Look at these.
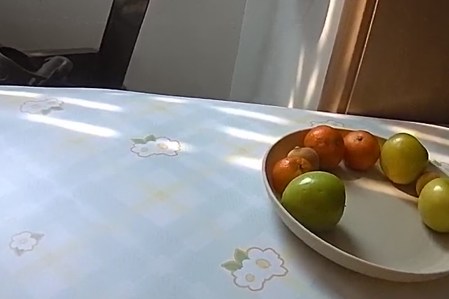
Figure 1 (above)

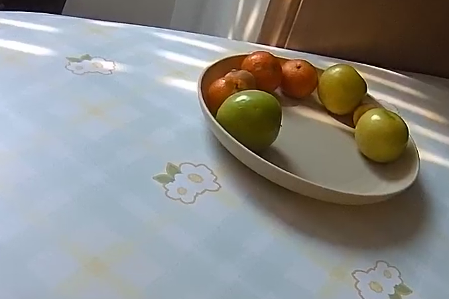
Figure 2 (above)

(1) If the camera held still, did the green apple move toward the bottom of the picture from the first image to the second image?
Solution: no
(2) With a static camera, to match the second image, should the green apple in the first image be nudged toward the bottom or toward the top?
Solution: toward the top
